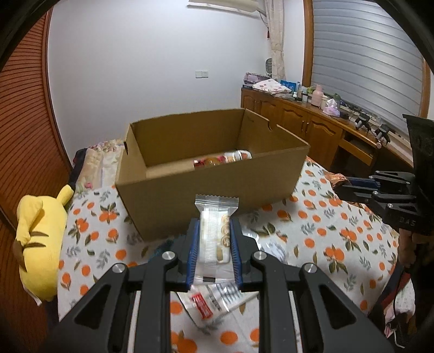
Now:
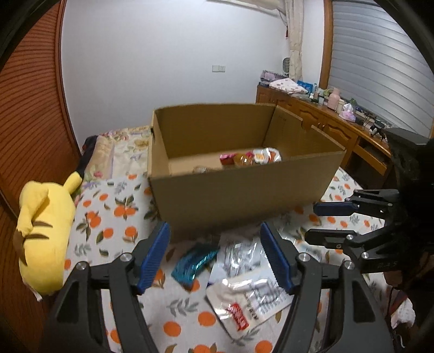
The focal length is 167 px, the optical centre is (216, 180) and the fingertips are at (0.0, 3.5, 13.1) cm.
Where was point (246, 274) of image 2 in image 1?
[208, 268]
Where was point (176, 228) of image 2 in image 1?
[147, 228]
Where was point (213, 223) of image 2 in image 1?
[182, 222]
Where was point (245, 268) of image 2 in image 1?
[207, 262]
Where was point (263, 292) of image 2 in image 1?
[224, 285]
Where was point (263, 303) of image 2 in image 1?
[225, 295]
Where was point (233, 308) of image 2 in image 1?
[196, 298]
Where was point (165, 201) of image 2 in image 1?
[133, 205]
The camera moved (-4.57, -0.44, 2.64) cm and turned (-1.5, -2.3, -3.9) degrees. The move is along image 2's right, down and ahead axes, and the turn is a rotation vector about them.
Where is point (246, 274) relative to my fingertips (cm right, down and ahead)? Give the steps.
In image 1: (208, 268)
Lens distortion: too large to triangulate
Depth by eye ≈ 17.4 cm
Right of the camera ≈ 3.7 cm
Down from the camera ≈ 11.2 cm
Offset = (right, down, depth) - fingertips = (3.7, 11.2, 17.4) - (0.0, 3.5, 13.1) = (3.7, 7.7, 4.3) cm
Between the fingers? no
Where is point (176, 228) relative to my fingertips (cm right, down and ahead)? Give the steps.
In image 1: (147, 228)
Lens distortion: too large to triangulate
Depth by eye ≈ 19.8 cm
Right of the camera ≈ -5.0 cm
Down from the camera ≈ 6.0 cm
Offset = (right, down, depth) - fingertips = (-5.0, 6.0, 19.8) - (0.0, 3.5, 13.1) = (-5.0, 2.5, 6.7) cm
Between the fingers? no
